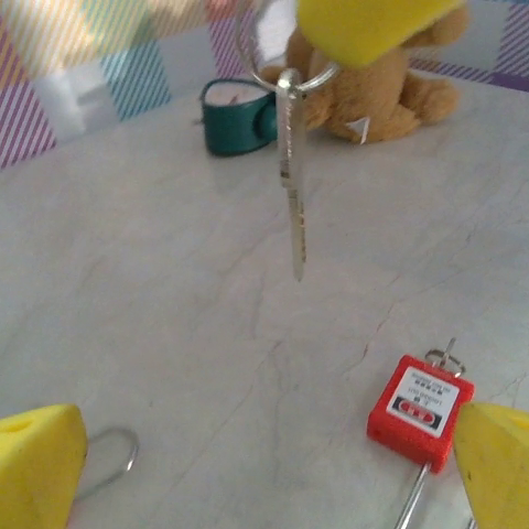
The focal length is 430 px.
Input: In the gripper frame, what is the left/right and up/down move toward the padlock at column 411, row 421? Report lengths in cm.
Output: 7.0 centimeters right, 8.7 centimeters down
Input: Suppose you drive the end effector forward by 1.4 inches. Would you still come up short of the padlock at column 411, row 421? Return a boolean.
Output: true
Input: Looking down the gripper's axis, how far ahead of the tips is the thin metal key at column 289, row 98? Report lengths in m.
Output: 0.025 meters
